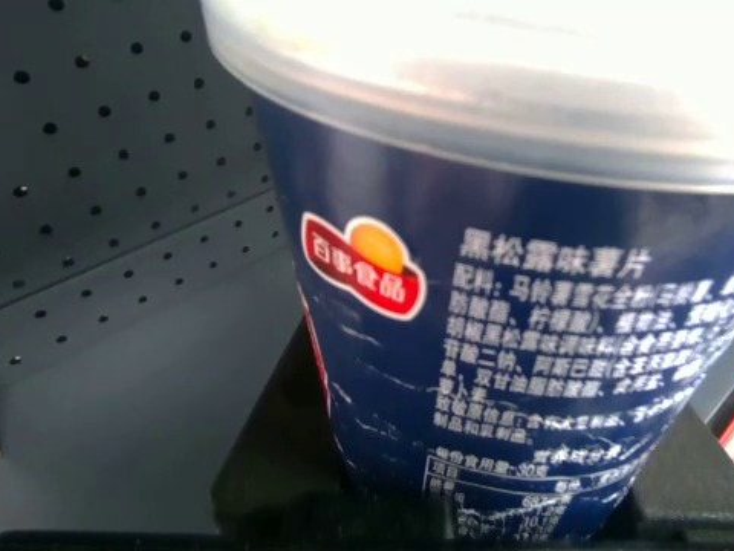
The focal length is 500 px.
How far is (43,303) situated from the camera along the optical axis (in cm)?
29.2

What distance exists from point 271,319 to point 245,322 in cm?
1.7

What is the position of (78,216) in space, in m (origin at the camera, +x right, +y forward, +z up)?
(-0.151, 0.278, 0.031)

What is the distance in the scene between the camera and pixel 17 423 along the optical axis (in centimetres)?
29.4

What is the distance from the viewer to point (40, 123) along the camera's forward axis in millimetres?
242

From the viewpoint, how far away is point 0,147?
238 mm

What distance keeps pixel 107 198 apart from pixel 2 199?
0.148 ft

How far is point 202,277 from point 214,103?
119mm

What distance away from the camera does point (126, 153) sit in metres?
0.276

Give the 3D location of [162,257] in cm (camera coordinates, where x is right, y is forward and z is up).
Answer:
(-12.6, 32.3, 1.1)

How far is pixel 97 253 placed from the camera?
0.295 metres

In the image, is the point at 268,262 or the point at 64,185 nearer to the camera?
the point at 64,185

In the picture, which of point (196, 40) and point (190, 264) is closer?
point (196, 40)

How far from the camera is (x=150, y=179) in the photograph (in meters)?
0.290

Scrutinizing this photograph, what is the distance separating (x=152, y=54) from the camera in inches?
9.96

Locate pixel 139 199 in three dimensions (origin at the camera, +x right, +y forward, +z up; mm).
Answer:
(-127, 293, 42)

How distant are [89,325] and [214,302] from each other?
0.245ft

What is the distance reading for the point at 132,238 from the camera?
0.995 ft

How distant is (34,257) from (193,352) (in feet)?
0.334

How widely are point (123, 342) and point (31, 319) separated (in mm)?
52

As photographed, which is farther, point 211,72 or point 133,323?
point 133,323
